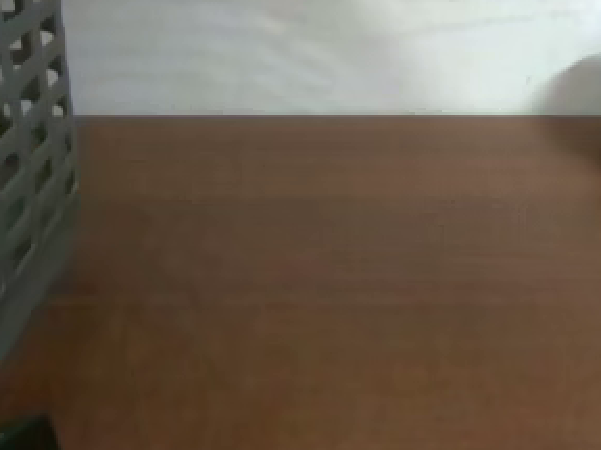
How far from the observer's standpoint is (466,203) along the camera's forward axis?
47.9cm

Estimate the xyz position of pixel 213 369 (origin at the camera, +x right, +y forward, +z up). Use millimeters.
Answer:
(-42, 356, -73)

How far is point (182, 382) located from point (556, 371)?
0.19 meters

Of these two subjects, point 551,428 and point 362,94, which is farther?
point 362,94

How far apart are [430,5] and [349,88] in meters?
0.11

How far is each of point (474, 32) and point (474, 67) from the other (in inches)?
1.29

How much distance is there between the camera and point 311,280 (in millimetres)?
414

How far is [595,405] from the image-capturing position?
0.31 metres

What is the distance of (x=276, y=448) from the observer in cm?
31.0

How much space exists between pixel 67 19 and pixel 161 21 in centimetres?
8.2

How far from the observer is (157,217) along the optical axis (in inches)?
19.17

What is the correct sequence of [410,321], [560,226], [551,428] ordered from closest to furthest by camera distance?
[551,428]
[410,321]
[560,226]

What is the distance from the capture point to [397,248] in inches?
17.17

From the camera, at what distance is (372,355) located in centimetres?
35.5

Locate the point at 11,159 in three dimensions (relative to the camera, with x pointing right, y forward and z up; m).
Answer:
(-0.146, 0.371, 0.034)

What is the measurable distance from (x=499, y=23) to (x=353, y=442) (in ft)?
1.34

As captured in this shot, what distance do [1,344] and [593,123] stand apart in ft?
1.62

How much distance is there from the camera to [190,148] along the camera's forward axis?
577 mm

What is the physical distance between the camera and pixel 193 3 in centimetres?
59.8

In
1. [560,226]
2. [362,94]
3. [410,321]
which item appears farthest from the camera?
[362,94]

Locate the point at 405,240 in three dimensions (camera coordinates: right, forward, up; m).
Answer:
(0.070, 0.443, -0.010)

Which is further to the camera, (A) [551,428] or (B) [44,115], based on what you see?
(B) [44,115]
